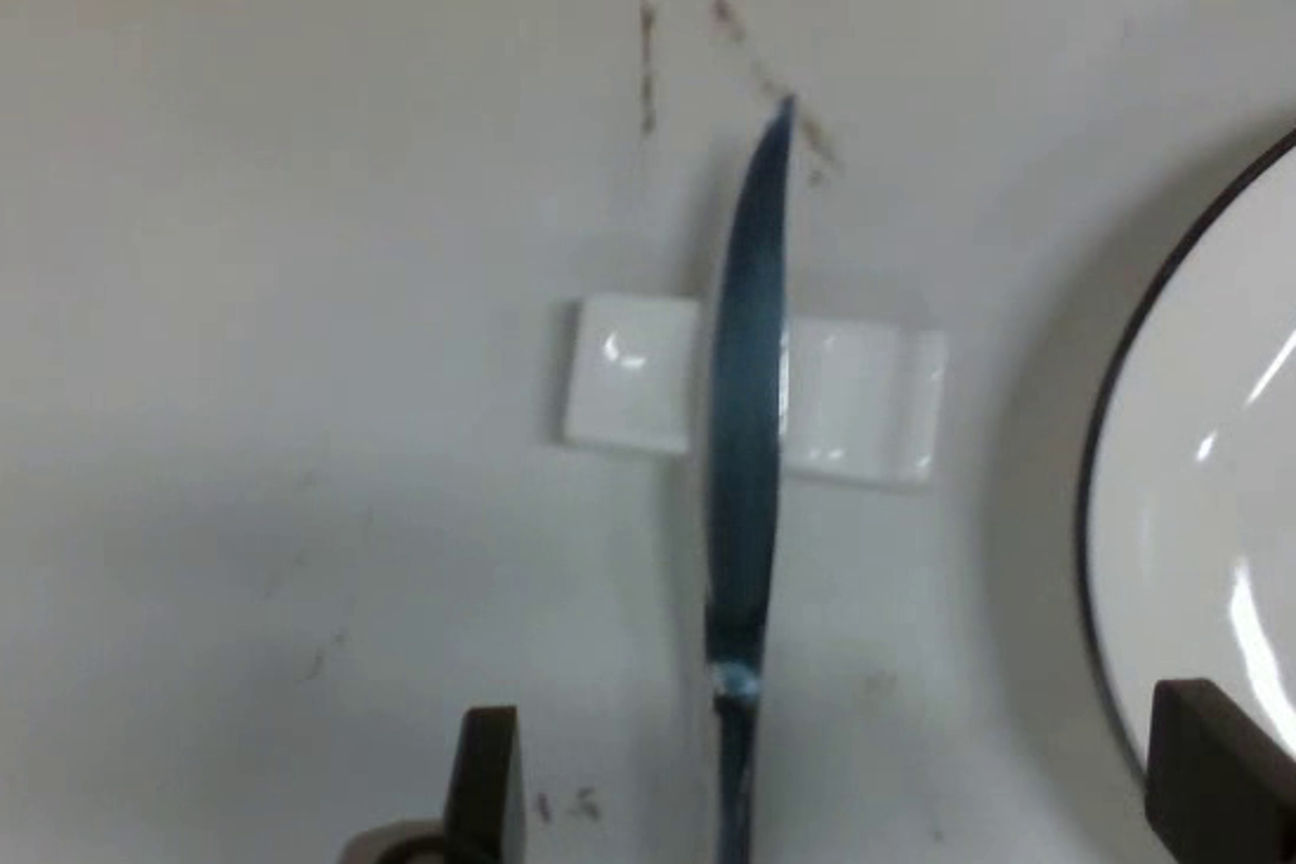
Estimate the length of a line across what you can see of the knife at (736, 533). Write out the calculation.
Actual size ≈ 1.4 cm
Edge pixels: (707, 532), (775, 535)
Size in the image = √((775 - 707)² + (535 - 532)²) = 68 px
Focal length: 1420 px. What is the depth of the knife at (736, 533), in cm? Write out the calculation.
Depth = focal length · actual size / size in the image = 1420 · 1.4 / 68 = 29.2 cm
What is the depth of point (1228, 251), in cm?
25.9
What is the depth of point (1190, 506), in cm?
26.6
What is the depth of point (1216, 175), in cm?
28.4
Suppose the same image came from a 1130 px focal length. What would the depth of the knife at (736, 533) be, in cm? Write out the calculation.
Depth = focal length · actual size / size in the image = 1130 · 1.4 / 68 = 23.3 cm
